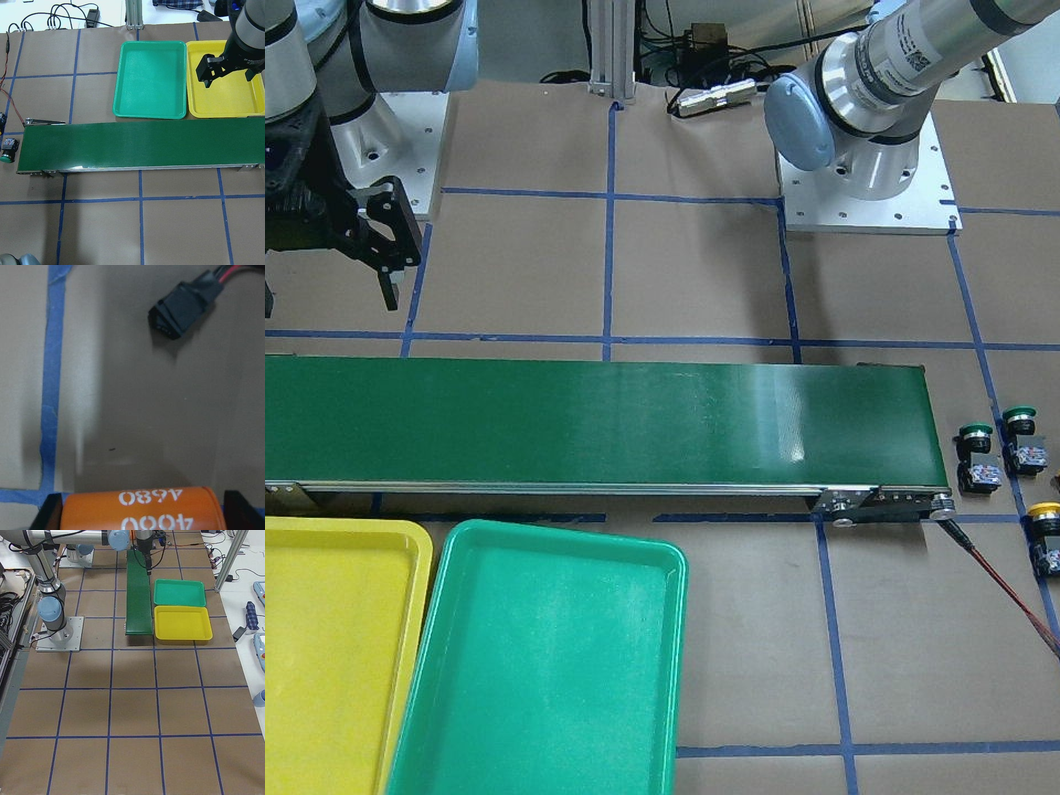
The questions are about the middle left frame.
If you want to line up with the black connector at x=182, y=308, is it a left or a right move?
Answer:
Relative to the gripper, the black connector at x=182, y=308 is on the right.
